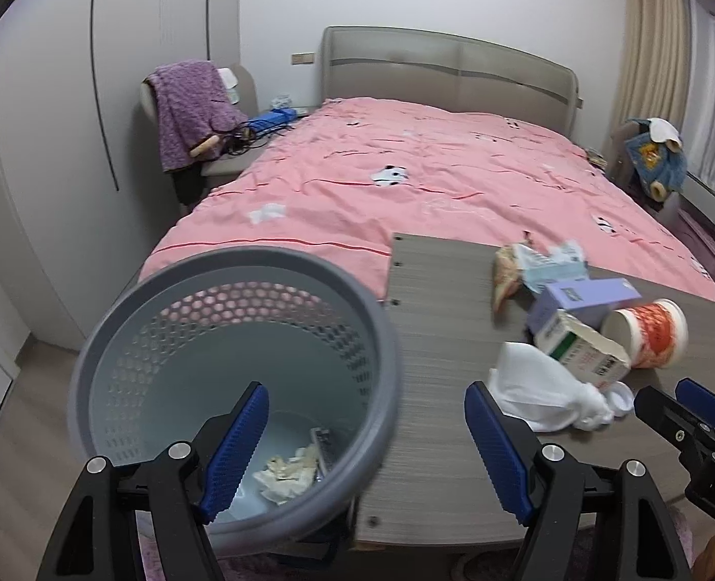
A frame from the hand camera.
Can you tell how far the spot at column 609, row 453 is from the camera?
159 millimeters
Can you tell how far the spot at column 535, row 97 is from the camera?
1687 millimeters
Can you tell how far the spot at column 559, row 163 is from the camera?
1086 millimeters
